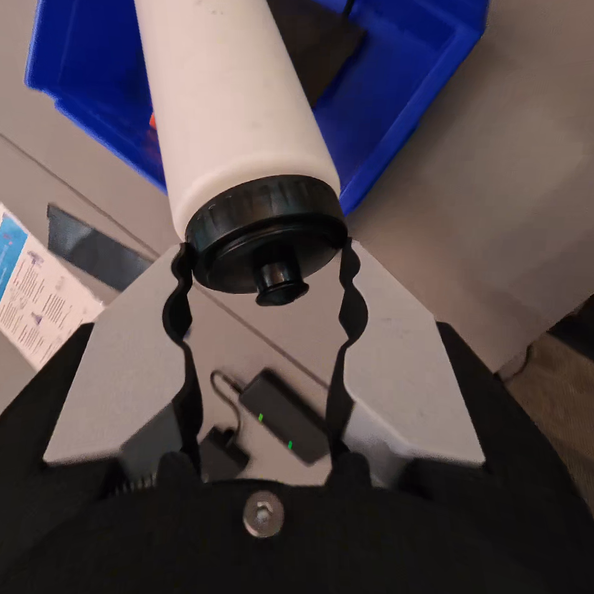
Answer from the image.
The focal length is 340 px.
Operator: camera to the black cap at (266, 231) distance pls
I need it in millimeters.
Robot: 111 mm from the camera.
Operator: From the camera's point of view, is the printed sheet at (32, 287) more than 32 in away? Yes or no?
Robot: No
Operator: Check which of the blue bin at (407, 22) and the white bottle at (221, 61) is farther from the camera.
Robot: The blue bin, by depth.
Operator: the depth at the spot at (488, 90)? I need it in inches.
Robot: I'd estimate 10.9 in.
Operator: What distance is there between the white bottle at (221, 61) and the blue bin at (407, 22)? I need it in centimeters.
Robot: Estimated: 21.5 cm.
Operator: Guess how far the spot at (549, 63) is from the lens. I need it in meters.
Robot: I'd estimate 0.263 m.
